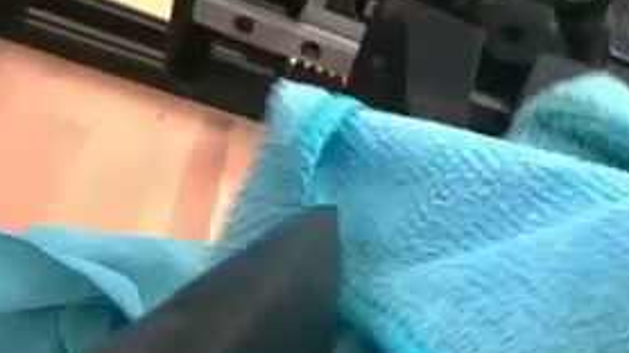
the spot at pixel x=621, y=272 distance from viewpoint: 8.3 centimetres
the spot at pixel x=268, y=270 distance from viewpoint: 8.3 centimetres
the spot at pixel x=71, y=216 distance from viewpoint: 46.1 centimetres
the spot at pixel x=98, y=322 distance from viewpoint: 34.7 centimetres
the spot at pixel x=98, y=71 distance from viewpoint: 57.4 centimetres
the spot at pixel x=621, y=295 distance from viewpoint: 8.2 centimetres
